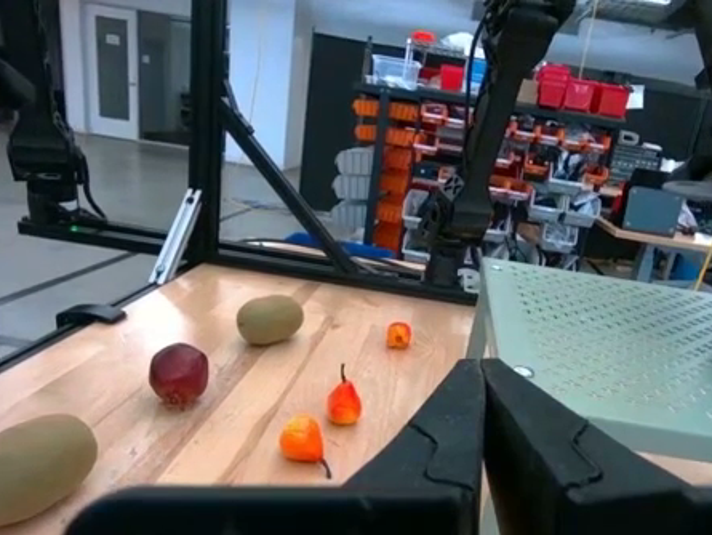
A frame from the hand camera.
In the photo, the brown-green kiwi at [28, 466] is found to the left of the gripper.
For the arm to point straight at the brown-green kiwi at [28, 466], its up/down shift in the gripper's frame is 135 mm down.
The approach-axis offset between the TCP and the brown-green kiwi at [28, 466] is 134 mm.
